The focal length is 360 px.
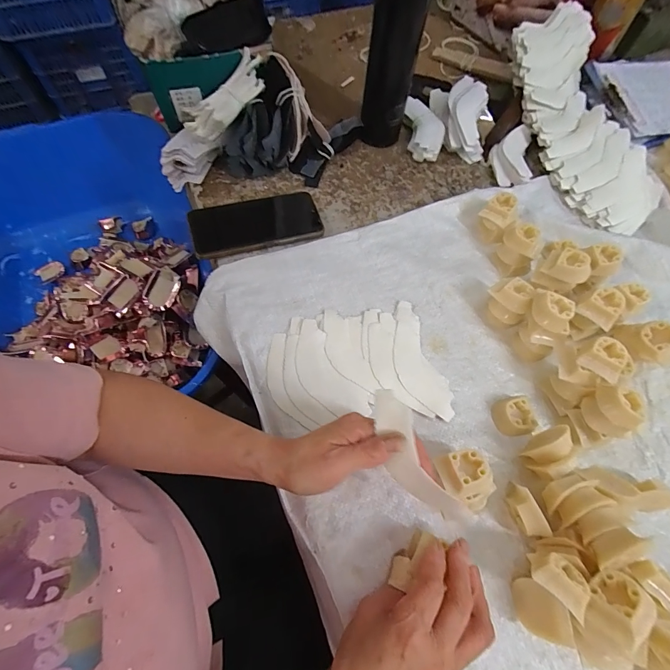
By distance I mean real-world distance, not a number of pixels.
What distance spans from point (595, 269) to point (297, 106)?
0.43 metres

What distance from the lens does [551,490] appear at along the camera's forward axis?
0.32 meters

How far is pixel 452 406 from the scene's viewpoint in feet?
1.24

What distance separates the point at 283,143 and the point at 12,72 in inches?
60.43

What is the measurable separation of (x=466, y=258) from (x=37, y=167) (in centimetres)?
79.0

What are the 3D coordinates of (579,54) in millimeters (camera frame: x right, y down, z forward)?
(384, -441, 568)

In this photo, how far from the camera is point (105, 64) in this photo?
4.517ft

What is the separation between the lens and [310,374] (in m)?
0.38

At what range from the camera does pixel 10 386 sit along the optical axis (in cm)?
25.6

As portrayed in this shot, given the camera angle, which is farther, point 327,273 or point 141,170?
point 141,170

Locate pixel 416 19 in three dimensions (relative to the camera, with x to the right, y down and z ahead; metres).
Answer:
(0.099, -0.387, 0.444)

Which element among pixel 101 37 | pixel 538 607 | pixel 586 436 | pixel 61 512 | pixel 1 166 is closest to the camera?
pixel 61 512

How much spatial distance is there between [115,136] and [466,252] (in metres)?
0.68

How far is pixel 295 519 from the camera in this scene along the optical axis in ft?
1.11

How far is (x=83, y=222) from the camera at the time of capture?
74.9cm

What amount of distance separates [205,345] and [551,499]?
1.507 feet

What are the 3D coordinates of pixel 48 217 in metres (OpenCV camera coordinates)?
(-0.575, -0.236, 0.727)

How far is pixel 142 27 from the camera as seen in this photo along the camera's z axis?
45.5 cm

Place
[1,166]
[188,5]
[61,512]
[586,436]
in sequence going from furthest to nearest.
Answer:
[1,166] > [188,5] > [586,436] > [61,512]

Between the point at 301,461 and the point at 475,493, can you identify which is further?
the point at 475,493

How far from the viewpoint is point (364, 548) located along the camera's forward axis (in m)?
0.32

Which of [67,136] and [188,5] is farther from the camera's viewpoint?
[67,136]

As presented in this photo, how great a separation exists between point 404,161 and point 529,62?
0.806 ft
